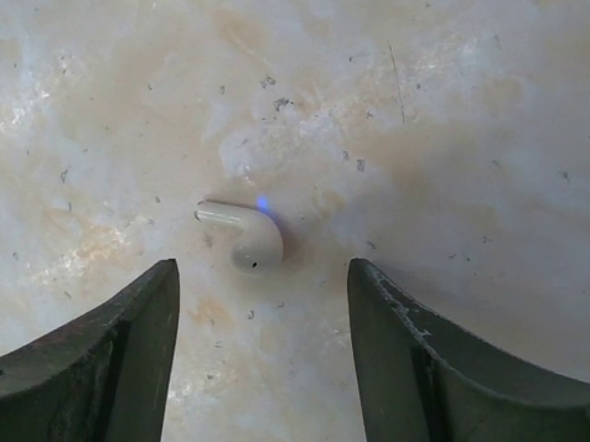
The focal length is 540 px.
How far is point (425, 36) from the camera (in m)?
0.13
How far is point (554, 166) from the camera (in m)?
0.13
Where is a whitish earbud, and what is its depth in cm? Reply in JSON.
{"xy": [257, 253], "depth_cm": 16.3}
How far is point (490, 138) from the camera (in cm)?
13.0
